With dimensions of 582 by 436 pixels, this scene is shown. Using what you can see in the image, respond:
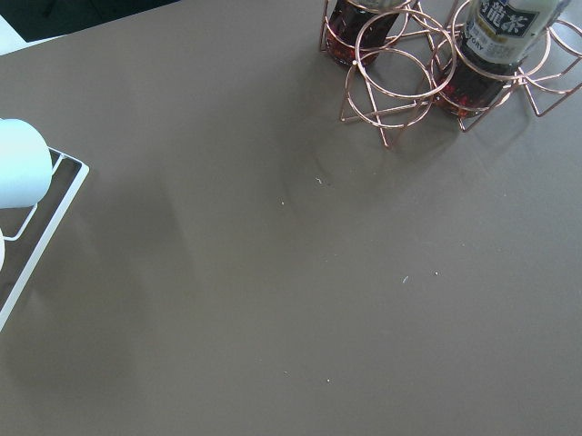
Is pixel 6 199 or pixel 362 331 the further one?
pixel 362 331

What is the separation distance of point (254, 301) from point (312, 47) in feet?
0.963

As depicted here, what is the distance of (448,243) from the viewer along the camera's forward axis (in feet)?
1.450

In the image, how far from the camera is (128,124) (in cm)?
46.1

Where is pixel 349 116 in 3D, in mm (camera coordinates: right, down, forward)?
(65, -115, 469)

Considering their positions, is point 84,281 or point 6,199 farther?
point 84,281

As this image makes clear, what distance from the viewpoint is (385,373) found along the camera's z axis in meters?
0.413

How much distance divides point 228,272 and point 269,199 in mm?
87

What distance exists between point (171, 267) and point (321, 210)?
0.165 m

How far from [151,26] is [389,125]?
29.6 centimetres

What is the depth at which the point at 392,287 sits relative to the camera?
0.431 metres

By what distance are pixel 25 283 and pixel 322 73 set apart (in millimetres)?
384

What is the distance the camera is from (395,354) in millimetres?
417

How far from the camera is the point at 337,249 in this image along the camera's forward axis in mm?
438

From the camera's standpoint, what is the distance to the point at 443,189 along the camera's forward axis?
17.90 inches

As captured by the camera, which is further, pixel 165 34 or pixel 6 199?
pixel 165 34

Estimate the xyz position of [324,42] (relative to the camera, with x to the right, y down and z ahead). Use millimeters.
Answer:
(38, -205, 485)

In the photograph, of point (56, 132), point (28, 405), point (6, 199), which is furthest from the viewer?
point (56, 132)

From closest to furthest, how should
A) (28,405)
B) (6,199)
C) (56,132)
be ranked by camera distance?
1. (6,199)
2. (28,405)
3. (56,132)

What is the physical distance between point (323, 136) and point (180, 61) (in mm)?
184

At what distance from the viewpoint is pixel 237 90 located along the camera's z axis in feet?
1.551

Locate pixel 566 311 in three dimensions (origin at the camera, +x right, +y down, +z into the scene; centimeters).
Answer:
(28.0, 9.3, 43.0)

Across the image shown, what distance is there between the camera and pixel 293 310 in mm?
423
